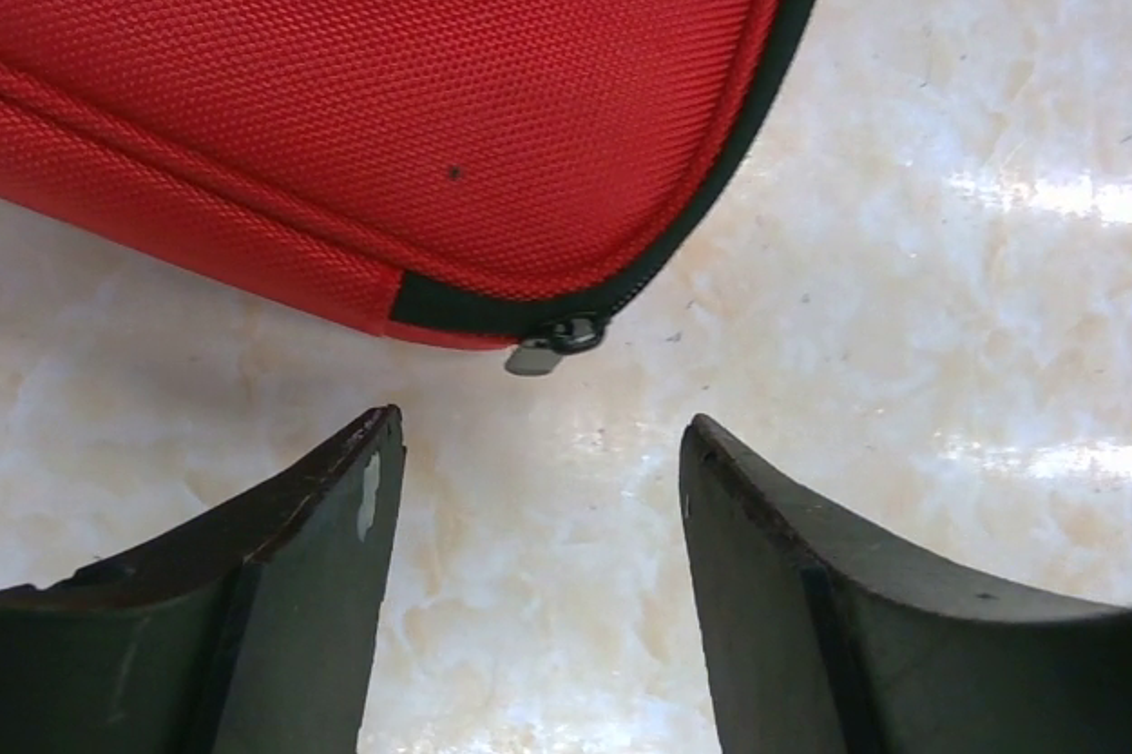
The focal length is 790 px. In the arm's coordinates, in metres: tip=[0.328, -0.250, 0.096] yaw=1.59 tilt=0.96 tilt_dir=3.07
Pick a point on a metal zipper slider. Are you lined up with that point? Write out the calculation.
Metal zipper slider: pixel (571, 334)
Going straight down, the gripper lands at: (497, 422)
Error right in the picture: about 0.005 m
Error up in the picture: about 0.018 m
Picture right, in the arm's axes = (cos(yaw), sin(yaw)) = (cos(1.59), sin(1.59)) = (-0.019, 1.000)
Picture up, in the arm's axes = (-sin(yaw), cos(yaw)) = (-1.000, -0.019)
Move = error right * picture right + error up * picture up = 0.005 * (-0.019, 1.000) + 0.018 * (-1.000, -0.019) = (-0.018, 0.005) m
Goal = tip + move = (0.328, -0.250) + (-0.018, 0.005) = (0.310, -0.245) m
Distance to move = sqrt((-0.018)^2 + 0.005^2) = 0.019 m
Lined up (within 0.02 m)? 0.019 < 0.02, so yes
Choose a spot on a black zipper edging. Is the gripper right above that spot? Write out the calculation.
Black zipper edging: pixel (439, 307)
Going straight down, the gripper lands at: (497, 422)
Error right in the picture: about -0.019 m
Error up in the picture: about 0.022 m
Picture right, in the arm's axes = (cos(yaw), sin(yaw)) = (cos(1.59), sin(1.59)) = (-0.019, 1.000)
Picture up, in the arm's axes = (-sin(yaw), cos(yaw)) = (-1.000, -0.019)
Move = error right * picture right + error up * picture up = -0.019 * (-0.019, 1.000) + 0.022 * (-1.000, -0.019) = (-0.022, -0.019) m
Goal = tip + move = (0.328, -0.250) + (-0.022, -0.019) = (0.306, -0.269) m
Distance to move = sqrt((-0.022)^2 + (-0.019)^2) = 0.029 m
Lined up (within 0.02 m)? 0.029 >= 0.02, so no
